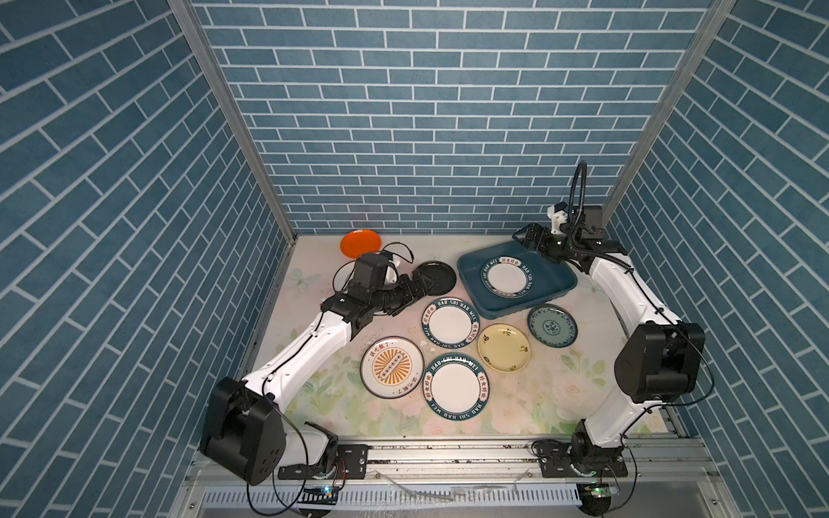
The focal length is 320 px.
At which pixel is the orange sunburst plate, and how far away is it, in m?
(391, 366), 0.899 m
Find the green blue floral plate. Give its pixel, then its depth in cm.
(553, 325), 99.3 cm
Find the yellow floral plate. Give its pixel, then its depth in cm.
(502, 347), 94.6 cm
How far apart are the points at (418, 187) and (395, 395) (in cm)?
68.2
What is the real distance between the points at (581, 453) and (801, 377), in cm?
41.1
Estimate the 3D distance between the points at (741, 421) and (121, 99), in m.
1.401
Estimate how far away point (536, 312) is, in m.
1.014
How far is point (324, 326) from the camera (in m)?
0.542
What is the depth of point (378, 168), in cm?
106.5
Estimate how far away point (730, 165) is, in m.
0.706
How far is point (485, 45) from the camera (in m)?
0.787
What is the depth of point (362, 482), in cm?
72.8
